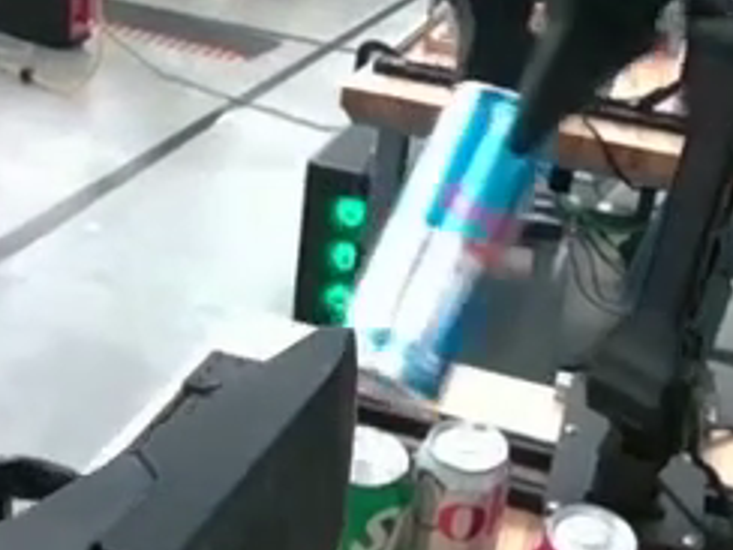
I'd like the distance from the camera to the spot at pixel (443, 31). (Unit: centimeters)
216.7 centimeters.
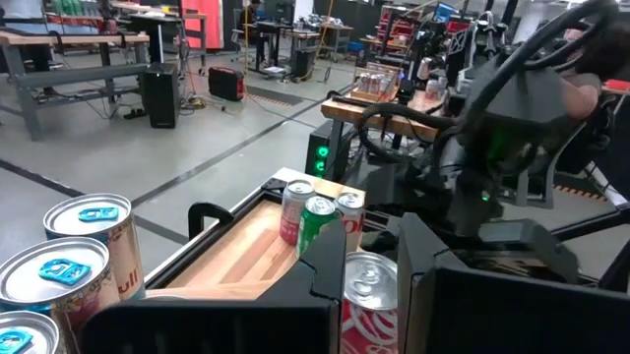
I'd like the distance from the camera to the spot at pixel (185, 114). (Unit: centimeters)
383.8 centimeters.
